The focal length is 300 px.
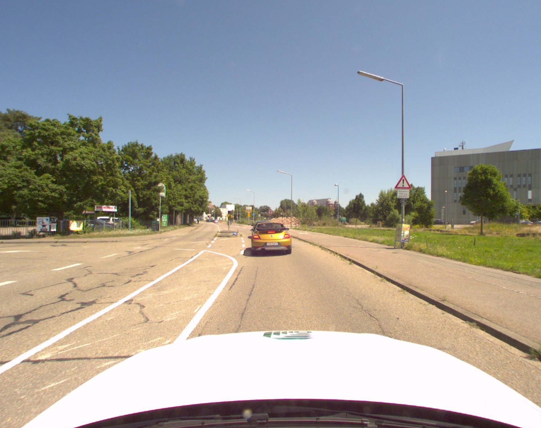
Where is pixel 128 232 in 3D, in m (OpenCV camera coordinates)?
(-12.50, 1.65, 27.02)

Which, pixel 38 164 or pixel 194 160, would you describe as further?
pixel 194 160

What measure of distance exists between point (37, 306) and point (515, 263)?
38.6 ft

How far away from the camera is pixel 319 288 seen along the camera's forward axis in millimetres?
6558

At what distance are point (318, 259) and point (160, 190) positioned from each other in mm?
25804

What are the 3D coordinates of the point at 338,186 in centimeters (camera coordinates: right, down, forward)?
(1121, -446, 4829)

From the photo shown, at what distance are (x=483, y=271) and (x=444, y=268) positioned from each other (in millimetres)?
944

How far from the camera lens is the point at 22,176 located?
21.0 meters

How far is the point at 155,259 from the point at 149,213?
20.9 meters

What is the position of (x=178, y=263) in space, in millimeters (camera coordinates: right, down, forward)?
(-3297, 1786, 10920)

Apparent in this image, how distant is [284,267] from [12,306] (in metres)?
6.57

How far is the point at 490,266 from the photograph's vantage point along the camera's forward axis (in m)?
8.85

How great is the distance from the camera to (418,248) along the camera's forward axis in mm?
13575

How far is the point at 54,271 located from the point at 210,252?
625 centimetres

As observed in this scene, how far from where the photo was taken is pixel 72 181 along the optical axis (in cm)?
2246

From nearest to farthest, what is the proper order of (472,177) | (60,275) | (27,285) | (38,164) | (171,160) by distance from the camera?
(27,285)
(60,275)
(38,164)
(472,177)
(171,160)

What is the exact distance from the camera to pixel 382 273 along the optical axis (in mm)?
7643

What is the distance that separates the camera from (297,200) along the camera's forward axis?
69.0m

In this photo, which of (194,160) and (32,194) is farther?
(194,160)

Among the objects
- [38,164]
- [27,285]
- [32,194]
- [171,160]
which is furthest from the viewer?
[171,160]

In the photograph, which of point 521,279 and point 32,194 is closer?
point 521,279

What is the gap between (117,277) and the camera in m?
8.67

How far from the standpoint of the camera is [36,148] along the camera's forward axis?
2206 centimetres
